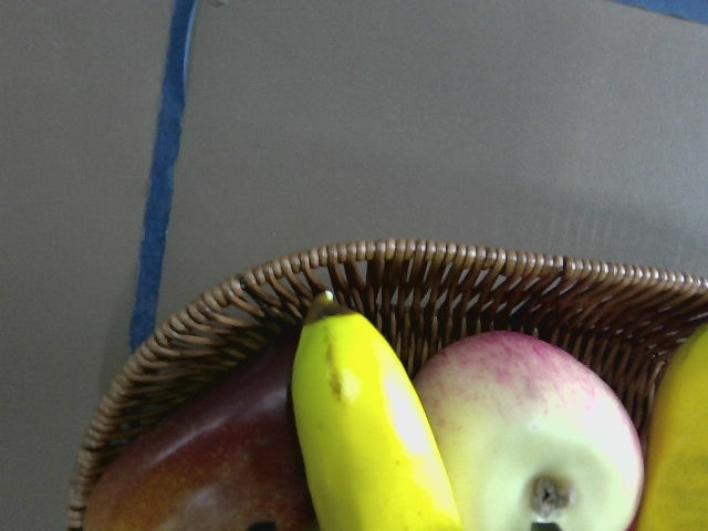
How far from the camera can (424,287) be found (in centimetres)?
19.0

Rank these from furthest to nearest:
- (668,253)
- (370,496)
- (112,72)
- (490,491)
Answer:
(668,253)
(112,72)
(490,491)
(370,496)

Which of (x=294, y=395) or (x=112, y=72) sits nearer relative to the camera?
(x=294, y=395)

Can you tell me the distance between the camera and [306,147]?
0.206 meters

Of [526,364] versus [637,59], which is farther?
[637,59]

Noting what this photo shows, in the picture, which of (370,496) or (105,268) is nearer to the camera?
(370,496)

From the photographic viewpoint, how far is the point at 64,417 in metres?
0.221

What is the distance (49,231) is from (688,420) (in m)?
0.240

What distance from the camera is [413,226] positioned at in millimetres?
214

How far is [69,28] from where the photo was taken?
0.193 metres

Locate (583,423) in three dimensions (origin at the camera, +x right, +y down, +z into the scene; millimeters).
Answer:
(68, 48, 153)

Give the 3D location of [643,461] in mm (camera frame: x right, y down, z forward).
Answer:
(94, 65, 166)

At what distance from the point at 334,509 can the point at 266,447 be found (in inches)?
1.42

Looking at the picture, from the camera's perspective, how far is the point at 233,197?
208 millimetres

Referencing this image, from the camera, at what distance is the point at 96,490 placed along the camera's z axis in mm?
167

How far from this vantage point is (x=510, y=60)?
20.4 cm

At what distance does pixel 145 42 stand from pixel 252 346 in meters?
0.123

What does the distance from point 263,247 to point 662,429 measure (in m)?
0.157

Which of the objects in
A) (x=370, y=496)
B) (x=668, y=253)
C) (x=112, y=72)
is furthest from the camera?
(x=668, y=253)

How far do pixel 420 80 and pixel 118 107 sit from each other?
11.9 cm

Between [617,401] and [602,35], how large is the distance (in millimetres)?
142

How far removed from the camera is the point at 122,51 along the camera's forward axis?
195 millimetres

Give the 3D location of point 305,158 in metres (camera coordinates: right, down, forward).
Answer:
(-0.020, -0.042, 0.207)
